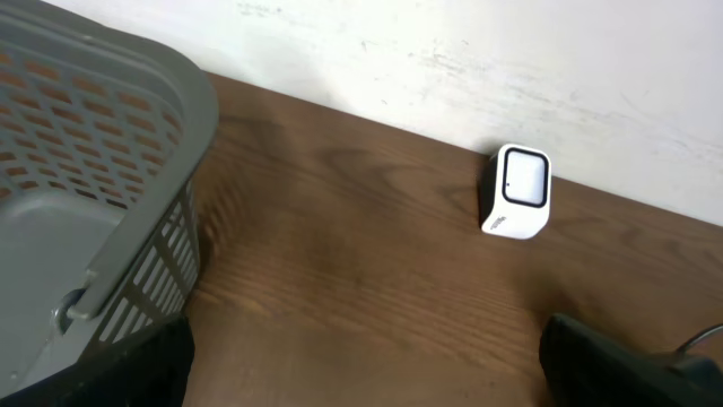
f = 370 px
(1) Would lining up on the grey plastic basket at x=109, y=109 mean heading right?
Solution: no
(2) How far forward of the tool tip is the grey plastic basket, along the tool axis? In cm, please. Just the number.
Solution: 26.9
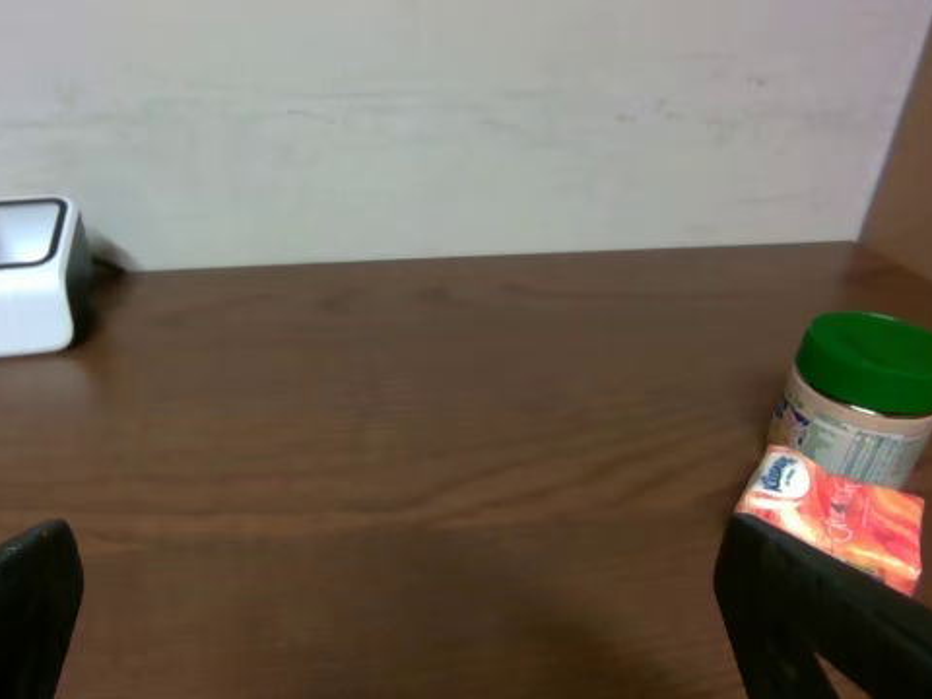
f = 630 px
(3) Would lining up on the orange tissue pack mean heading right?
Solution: yes
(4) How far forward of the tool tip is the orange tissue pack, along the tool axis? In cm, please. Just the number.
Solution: 16.4
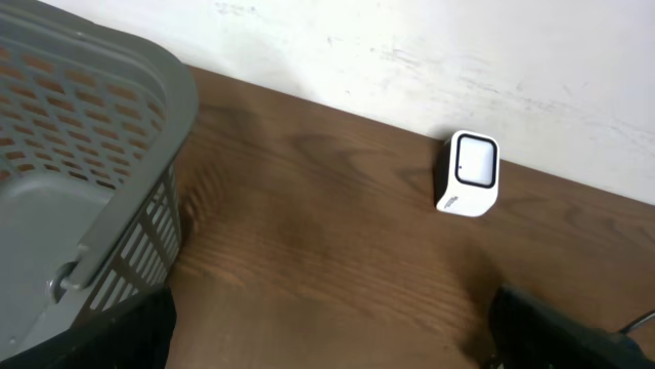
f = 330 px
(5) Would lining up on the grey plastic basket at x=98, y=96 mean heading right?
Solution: no
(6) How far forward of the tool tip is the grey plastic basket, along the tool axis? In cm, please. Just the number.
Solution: 24.9
